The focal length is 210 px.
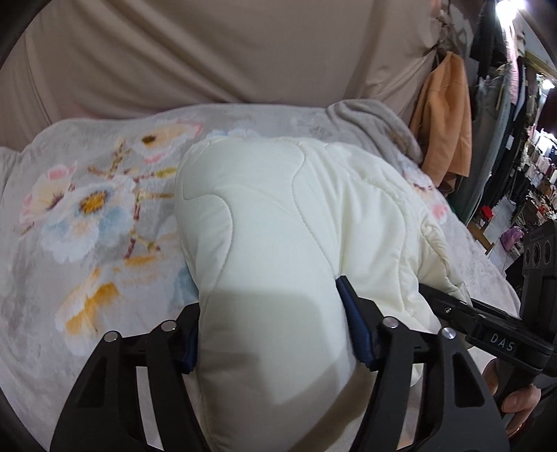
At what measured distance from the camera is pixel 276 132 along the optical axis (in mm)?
502

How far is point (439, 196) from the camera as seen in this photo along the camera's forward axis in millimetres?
492

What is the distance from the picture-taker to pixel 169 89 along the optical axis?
43.4 centimetres

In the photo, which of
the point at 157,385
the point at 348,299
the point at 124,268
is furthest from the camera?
the point at 124,268

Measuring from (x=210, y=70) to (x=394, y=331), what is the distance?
24.24 inches

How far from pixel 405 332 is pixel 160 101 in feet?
2.17

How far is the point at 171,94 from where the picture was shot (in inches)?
17.64

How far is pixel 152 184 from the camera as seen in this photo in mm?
340

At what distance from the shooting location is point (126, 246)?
24.6 centimetres

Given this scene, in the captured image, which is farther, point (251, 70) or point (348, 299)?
point (251, 70)

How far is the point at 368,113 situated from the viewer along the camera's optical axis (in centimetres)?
55.9

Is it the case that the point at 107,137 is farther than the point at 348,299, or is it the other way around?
the point at 107,137

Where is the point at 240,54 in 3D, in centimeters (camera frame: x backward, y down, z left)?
(-41.3, -44.2, 9.6)

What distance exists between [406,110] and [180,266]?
834mm

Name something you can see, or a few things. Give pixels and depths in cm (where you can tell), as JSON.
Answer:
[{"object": "beige draped cloth", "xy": [226, 52], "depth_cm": 39.7}, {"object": "cream quilted jacket", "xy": [275, 223]}, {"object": "orange garment", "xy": [442, 115], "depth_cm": 48.7}, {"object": "floral blanket", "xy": [87, 216]}]

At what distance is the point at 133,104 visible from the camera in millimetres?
421

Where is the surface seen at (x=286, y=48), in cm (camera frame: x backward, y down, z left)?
(-43.0, -48.2, -2.3)

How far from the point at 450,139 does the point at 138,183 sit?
88.4cm
